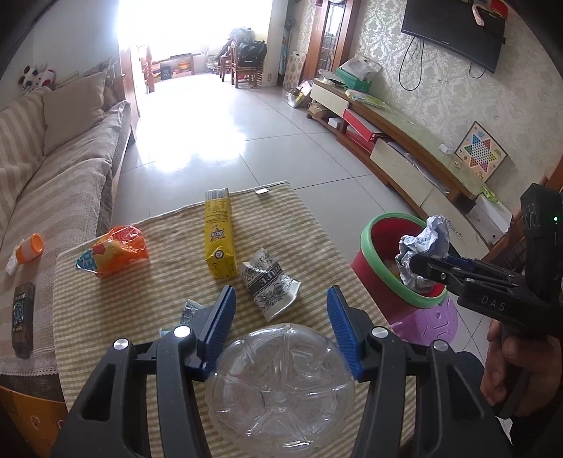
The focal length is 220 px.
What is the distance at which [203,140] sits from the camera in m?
1.387

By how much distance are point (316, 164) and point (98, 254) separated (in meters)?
1.297

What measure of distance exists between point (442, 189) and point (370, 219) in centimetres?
46.1

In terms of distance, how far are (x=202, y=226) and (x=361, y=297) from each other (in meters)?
0.289

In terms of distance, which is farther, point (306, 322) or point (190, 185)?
point (190, 185)

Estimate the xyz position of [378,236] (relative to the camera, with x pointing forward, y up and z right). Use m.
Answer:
(0.528, 0.002, 0.252)

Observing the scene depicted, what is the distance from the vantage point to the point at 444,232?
0.159 m

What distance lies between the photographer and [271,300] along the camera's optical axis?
258mm

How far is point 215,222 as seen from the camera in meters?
0.295

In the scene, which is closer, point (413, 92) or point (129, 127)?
point (129, 127)

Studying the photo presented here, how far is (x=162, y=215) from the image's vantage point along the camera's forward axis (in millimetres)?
363

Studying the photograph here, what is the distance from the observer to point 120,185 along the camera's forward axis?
1.026 m

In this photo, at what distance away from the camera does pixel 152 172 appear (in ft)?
3.686

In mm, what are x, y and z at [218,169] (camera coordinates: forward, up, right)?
(1188, 400, -371)

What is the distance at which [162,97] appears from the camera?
6.863 feet

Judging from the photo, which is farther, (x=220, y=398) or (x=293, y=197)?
(x=293, y=197)

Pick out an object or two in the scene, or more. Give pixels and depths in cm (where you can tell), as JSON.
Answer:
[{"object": "paper ball", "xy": [422, 246], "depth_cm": 17.0}, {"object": "orange-capped bottle", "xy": [30, 246]}, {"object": "dark remote", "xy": [23, 317]}, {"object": "low TV cabinet", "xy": [405, 151], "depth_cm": 109.8}, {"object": "orange snack bag", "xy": [113, 254], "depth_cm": 24.9}, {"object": "bin", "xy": [373, 261], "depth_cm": 37.8}]

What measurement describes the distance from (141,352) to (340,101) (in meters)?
1.736
